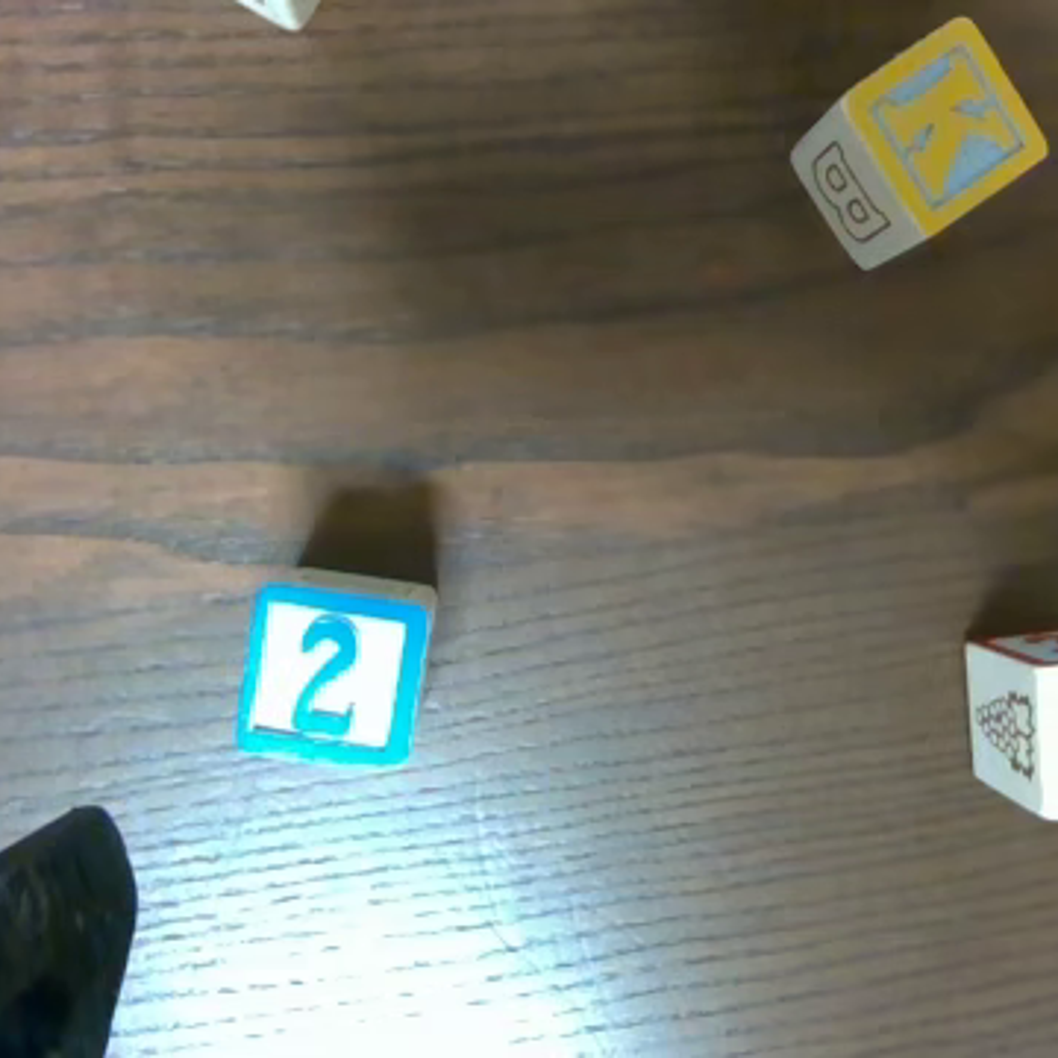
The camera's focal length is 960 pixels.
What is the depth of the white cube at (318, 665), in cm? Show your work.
True span ≈ 2.9 cm
Edge pixels: (250, 656), (422, 681)
Apparent span = √((422 - 250)² + (681 - 656)²) = 174 px
Depth = focal length × true span / apparent span = 960 × 2.9 / 174 = 16.0 cm
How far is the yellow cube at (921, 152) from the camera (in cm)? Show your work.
True span ≈ 2.9 cm
Edge pixels: (871, 78), (961, 212)
Apparent span = √((961 - 871)² + (212 - 78)²) = 161 px
Depth = focal length × true span / apparent span = 960 × 2.9 / 161 = 17.3 cm
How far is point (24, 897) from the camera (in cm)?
7.7
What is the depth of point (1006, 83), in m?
0.172
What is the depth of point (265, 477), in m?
0.190
